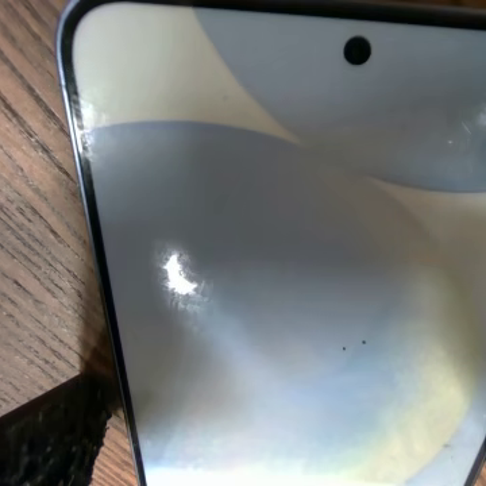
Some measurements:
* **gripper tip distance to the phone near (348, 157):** 5.7 cm
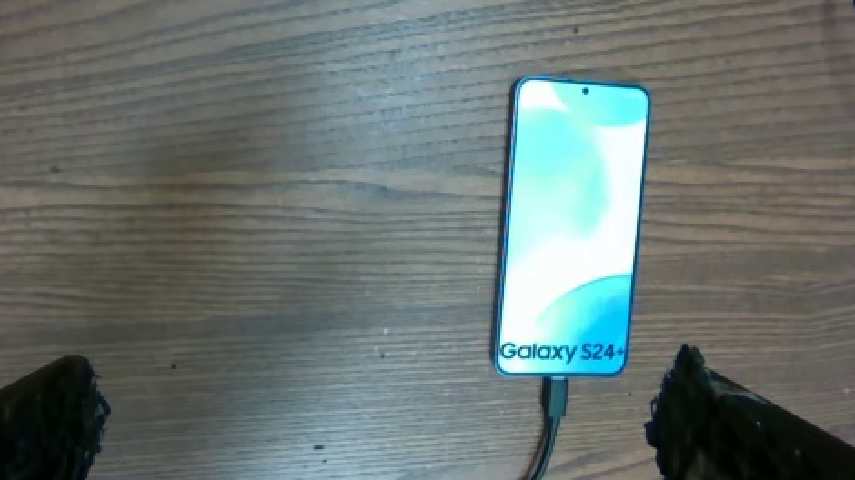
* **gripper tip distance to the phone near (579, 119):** 24.4 cm
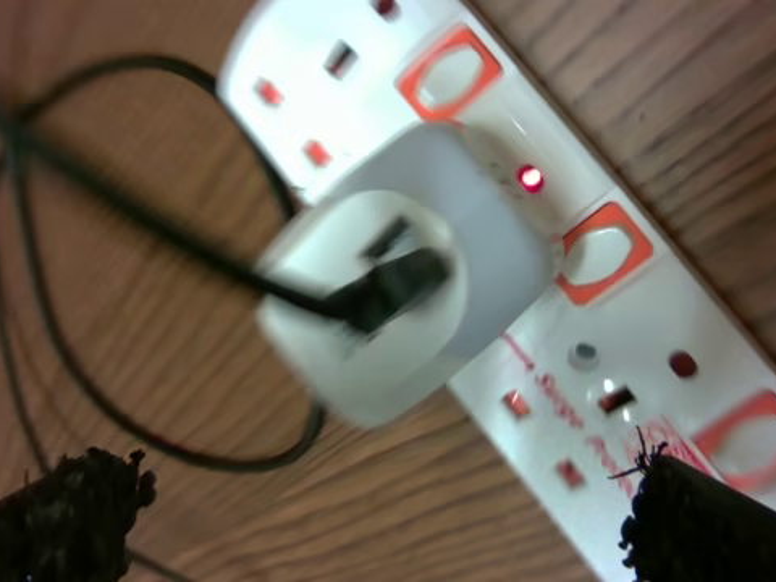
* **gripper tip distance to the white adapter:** 5.2 cm
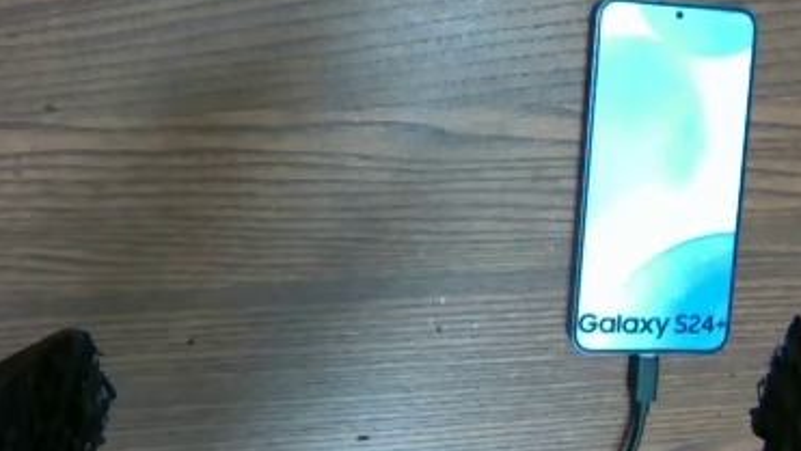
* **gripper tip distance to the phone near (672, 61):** 24.3 cm
